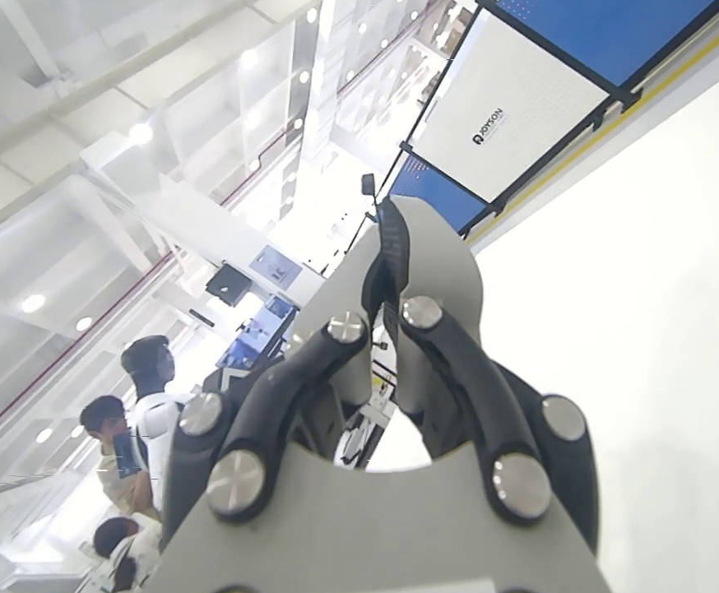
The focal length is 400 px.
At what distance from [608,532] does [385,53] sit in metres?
9.92

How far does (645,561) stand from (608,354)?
0.13 metres

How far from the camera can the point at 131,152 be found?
5.27 metres

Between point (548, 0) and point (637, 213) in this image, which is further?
point (548, 0)

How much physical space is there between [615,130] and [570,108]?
39.7cm

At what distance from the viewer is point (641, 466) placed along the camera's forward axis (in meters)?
0.21

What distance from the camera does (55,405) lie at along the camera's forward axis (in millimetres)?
8224

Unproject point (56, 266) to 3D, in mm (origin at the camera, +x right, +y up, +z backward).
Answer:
(-5120, 597, -6736)

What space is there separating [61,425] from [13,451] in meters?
0.74

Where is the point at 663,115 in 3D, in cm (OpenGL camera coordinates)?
(146.3, 86.1, -153.4)

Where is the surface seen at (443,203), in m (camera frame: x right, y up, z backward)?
(0.883, 0.957, -3.601)

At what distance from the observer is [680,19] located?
1519 mm

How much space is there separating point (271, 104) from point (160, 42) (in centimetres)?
237.8

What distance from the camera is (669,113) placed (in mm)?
1497

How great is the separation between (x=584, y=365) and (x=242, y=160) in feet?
29.16

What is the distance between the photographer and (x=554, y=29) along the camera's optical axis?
5.959 feet

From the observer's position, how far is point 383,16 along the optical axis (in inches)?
313.16

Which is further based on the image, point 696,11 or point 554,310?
point 696,11

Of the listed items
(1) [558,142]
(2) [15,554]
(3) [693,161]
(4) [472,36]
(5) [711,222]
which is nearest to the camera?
(5) [711,222]

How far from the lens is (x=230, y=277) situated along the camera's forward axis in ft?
18.73

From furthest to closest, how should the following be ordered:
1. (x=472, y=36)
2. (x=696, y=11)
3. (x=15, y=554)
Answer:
1. (x=15, y=554)
2. (x=472, y=36)
3. (x=696, y=11)

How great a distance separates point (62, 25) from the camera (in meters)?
5.23

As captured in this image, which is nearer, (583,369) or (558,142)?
(583,369)
